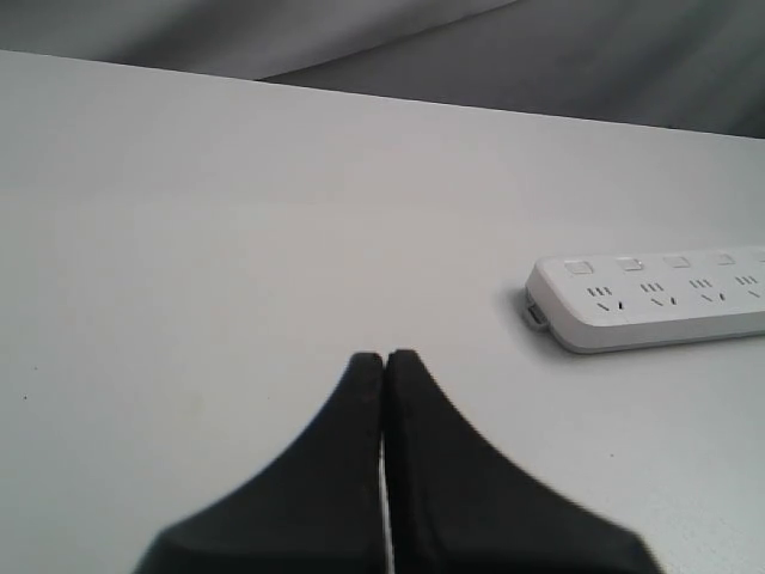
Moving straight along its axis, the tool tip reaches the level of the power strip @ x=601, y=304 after 24.2 centimeters.
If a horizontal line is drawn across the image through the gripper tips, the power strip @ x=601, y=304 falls above it.
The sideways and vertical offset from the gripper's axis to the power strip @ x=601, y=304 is 14.0 centimeters right and 8.7 centimeters down.
